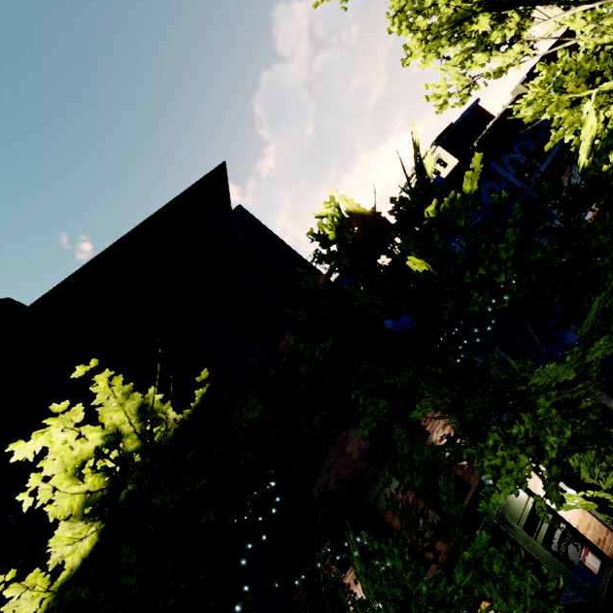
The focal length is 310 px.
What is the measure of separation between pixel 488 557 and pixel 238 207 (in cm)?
819

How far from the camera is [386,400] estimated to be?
17.1ft

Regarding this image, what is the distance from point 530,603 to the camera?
316 cm

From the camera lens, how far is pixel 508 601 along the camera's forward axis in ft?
10.6

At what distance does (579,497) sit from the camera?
5842 millimetres

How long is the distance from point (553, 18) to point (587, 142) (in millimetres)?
9478

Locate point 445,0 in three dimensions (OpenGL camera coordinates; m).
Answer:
(3.64, 8.01, -8.08)

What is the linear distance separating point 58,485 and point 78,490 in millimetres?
159

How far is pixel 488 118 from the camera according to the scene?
4954 centimetres

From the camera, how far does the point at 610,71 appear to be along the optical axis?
8.02 m

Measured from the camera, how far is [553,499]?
3763mm

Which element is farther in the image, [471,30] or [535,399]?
[471,30]

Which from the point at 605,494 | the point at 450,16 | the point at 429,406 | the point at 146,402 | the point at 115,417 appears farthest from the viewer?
the point at 450,16

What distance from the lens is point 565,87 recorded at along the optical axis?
9513 mm

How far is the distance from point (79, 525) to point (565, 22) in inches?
594

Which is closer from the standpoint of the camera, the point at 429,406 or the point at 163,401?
the point at 429,406

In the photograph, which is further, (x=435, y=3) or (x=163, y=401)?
(x=435, y=3)

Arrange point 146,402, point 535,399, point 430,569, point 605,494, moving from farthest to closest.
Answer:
point 430,569 → point 605,494 → point 535,399 → point 146,402

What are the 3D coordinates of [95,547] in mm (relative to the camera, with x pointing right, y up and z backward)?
(-1819, -2078, -2698)

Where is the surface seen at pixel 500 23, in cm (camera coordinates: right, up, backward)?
(561, 816, -892)

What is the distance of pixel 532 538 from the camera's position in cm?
714

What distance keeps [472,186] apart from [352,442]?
5838 mm

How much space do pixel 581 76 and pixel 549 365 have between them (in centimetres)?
899
